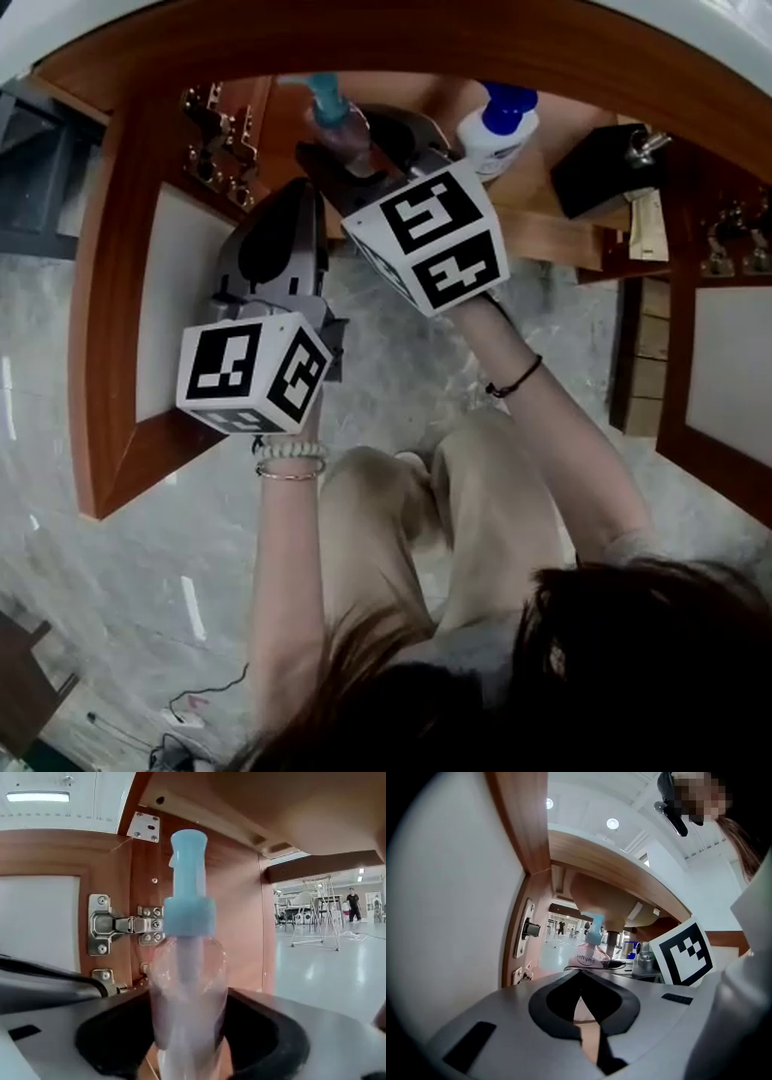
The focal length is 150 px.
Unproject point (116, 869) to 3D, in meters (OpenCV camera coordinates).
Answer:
(-0.083, -0.060, 0.139)

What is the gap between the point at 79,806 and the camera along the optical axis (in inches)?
76.61

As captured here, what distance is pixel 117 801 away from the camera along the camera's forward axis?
208.8cm

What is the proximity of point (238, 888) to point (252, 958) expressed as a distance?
0.160 m

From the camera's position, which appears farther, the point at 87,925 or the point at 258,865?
the point at 258,865

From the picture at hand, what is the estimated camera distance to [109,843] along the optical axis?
0.133 meters

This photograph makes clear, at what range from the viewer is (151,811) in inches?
7.02

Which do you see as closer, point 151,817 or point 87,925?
point 87,925

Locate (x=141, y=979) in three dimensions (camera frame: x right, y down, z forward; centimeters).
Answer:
(-6.3, 6.6, 17.0)

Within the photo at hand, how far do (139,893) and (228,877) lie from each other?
174mm

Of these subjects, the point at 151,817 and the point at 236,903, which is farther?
the point at 236,903

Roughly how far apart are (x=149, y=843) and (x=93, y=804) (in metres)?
3.461

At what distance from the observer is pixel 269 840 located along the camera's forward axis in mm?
280

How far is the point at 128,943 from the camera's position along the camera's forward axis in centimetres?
15.2

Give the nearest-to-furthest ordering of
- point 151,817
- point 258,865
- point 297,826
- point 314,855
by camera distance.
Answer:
point 297,826
point 151,817
point 314,855
point 258,865

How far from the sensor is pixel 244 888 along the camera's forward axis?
29.8cm

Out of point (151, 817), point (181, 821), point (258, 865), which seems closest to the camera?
point (151, 817)

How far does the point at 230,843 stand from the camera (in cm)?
27.2

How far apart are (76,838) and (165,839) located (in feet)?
0.388

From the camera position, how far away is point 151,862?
0.183 m

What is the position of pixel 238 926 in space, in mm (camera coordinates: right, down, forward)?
(89, 2, 284)

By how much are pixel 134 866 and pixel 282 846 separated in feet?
1.127

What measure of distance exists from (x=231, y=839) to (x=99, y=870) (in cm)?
26.1
